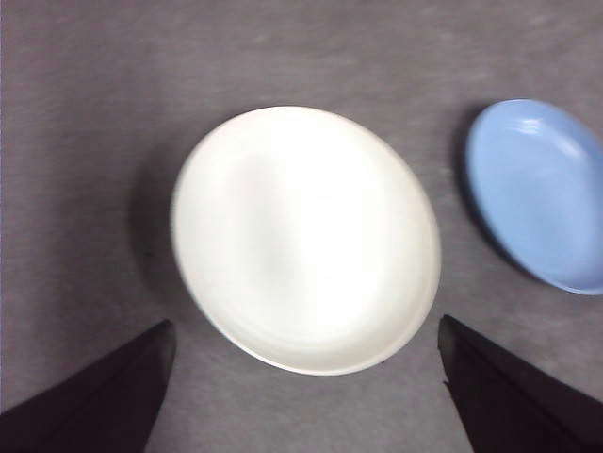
Are the gripper and the white plate at (x=306, y=239) aligned to within 0.03 metres? Yes or no?
=> No.
In the left-right direction, how far is the blue plate at (x=542, y=193) from the fingers? [metres] No need to be exact.
=> Measured sideways from the fingers, the position of the blue plate at (x=542, y=193) is 0.24 metres right.
Along the direction of approach, how far does the blue plate at (x=542, y=193) lie ahead of the tips? [metres] No need to be exact.
=> To be level with the blue plate at (x=542, y=193), the gripper must still advance 0.31 metres.
What forward advance puts the fingertips level with the white plate at (x=306, y=239)? [metres] No need to be exact.
=> In the gripper's forward direction, the gap from the tips to the white plate at (x=306, y=239) measures 0.21 metres.
